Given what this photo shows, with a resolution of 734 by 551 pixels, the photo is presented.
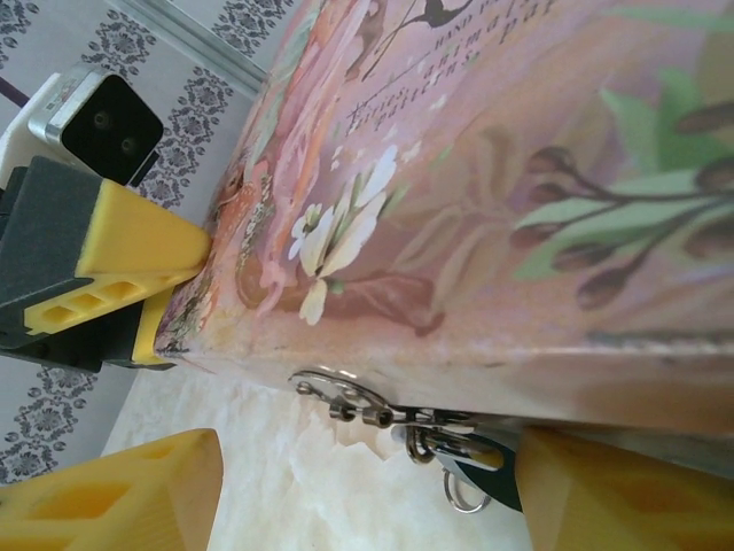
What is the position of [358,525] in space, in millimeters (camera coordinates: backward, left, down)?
(-166, 3, 91)

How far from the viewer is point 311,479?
200 mm

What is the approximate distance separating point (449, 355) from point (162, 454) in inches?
2.39

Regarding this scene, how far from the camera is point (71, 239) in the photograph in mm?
139

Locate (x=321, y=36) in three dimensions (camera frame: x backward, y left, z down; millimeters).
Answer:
(-152, 15, -83)

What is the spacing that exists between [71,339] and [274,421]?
0.109m

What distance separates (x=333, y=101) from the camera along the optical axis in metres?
0.113

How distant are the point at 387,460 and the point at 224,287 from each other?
0.092m

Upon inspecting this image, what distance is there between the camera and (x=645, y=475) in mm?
71

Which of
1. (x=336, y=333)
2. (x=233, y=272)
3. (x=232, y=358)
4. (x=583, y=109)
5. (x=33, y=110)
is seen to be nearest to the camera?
(x=583, y=109)

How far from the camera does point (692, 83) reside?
0.114 ft

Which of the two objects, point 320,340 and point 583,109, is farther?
point 320,340

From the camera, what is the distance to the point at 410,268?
0.186ft

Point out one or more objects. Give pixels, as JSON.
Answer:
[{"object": "padlock", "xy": [496, 482]}, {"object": "silver hasp", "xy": [344, 396]}]

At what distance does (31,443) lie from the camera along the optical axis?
0.591 meters

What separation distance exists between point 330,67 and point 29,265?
0.361 ft

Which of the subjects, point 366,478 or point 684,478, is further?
point 366,478

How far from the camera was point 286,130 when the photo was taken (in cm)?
13.8
